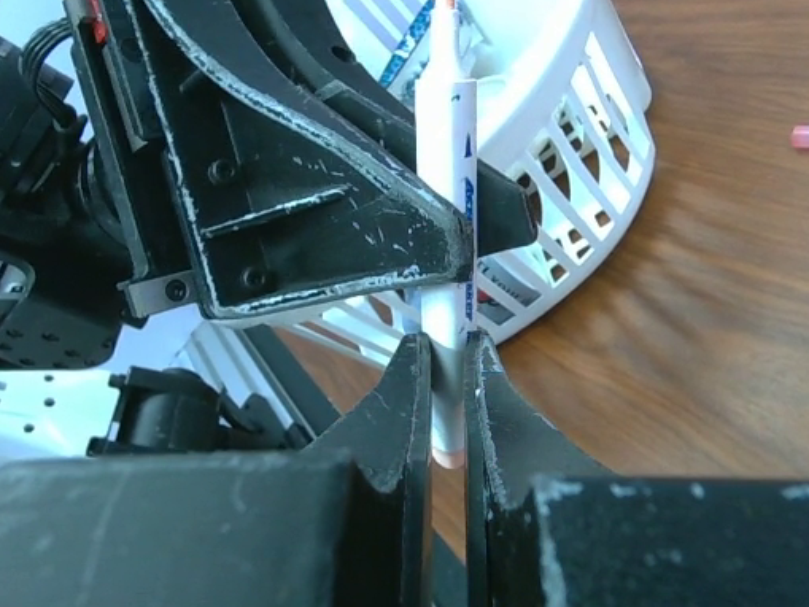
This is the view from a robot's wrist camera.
[INFO] the white pen fingertip range (inches): 2.3
